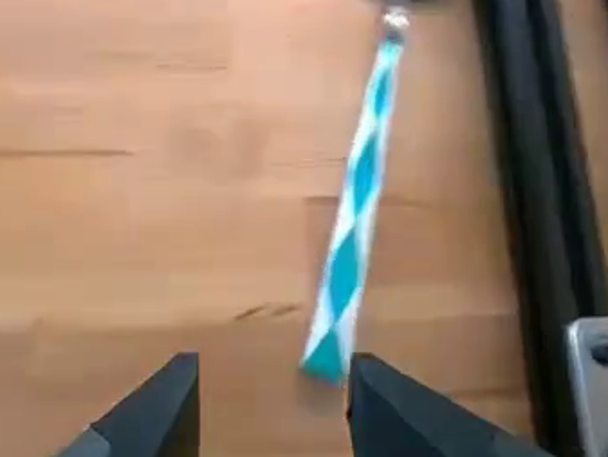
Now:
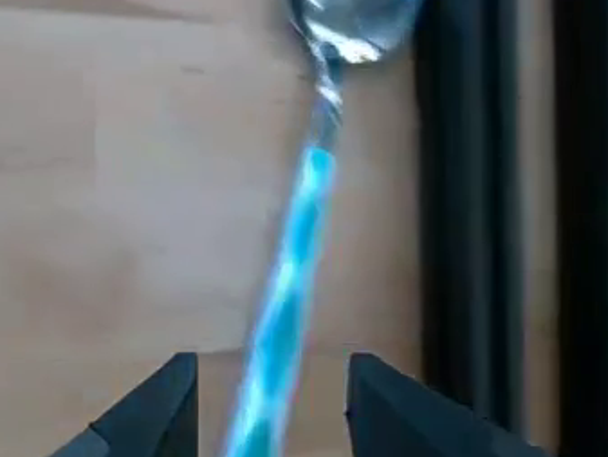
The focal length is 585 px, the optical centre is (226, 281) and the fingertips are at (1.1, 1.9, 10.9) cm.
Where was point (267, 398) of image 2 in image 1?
[355, 214]
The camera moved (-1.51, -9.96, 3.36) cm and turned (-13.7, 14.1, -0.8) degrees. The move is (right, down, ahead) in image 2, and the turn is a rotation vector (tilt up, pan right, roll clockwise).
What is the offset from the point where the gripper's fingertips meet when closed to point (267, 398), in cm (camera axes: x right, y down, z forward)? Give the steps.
In image 1: (355, 214)
Lens distortion: small
Corrected for the turn = (355, 214) rotated by (13.7, -14.1, 0.8) degrees = (213, 69)
Parallax in y = 69 - 398 = -329 px
Pixels from centre = 69 - 281 = -212 px
Depth = (focal length · move down - pixels from centre · move ahead) / parallax = (585 · (-9.96) - (-212) · 3.36) / (-329) = (-5826.6 - (-712.32)) / (-329) = -5114.28 / (-329) = 15.5 cm
Right of the camera = (x - centre x) · depth / focal length = (267 - 226) · 15.5 / 585 = 1.1 cm
Down from the camera = (y - centre y) · depth / focal length = (398 - 281) · 15.5 / 585 = 3.1 cm
Offset = (right, down, depth) - fingertips = (1.1, 3.1, 15.5) - (1.1, 1.9, 10.9) = (0.0, 1.2, 4.6) cm
Would the fingertips close on that exact spot? no
